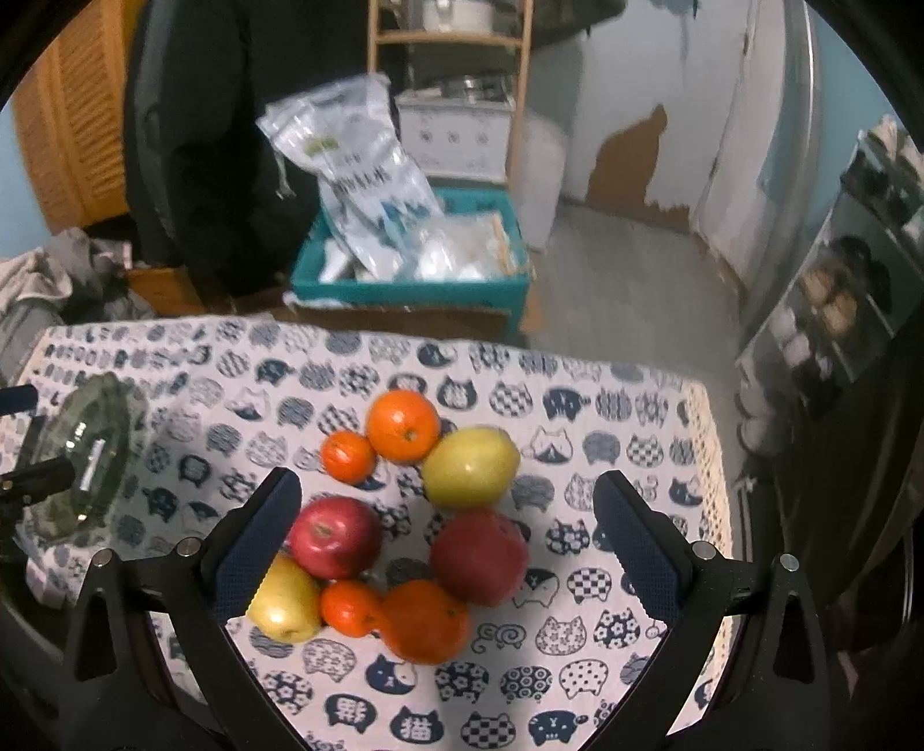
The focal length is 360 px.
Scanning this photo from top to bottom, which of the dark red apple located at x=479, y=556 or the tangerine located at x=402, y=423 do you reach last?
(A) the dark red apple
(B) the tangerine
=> A
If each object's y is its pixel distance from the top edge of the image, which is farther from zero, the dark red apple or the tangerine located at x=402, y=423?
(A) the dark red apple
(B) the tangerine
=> A
